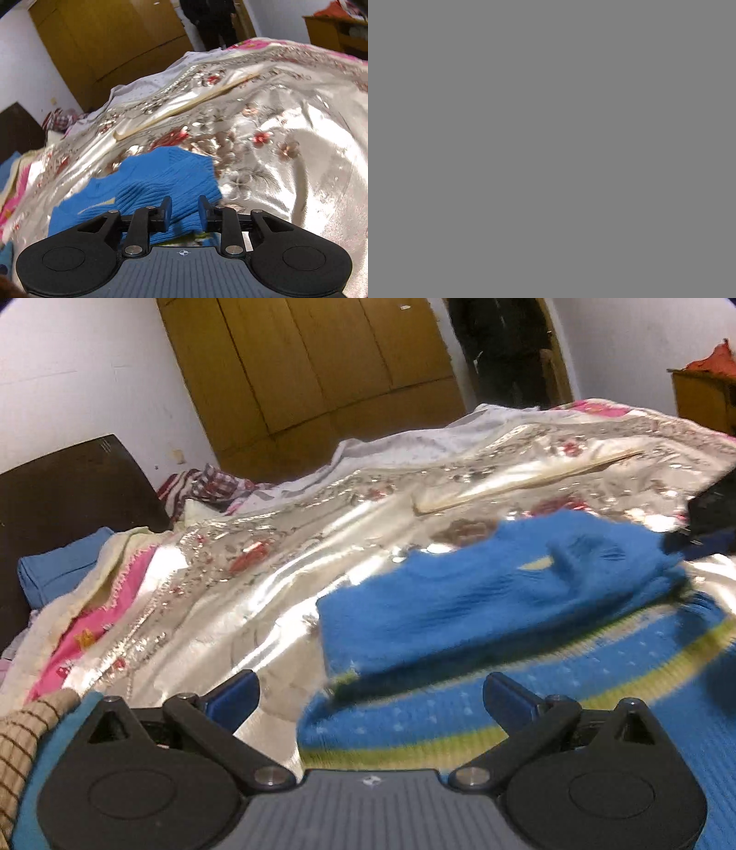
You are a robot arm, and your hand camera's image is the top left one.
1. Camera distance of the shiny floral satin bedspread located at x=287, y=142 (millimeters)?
I'd say 208 mm.
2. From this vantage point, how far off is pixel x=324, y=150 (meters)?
Approximately 0.166 m.
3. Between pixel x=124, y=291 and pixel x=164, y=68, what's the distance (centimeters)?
Just about 218.3 cm.
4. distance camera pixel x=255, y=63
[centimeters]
Pixel x=255, y=63 sits about 46.6 cm away.
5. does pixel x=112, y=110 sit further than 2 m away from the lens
Nope
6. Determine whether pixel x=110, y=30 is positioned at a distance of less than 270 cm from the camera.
Yep
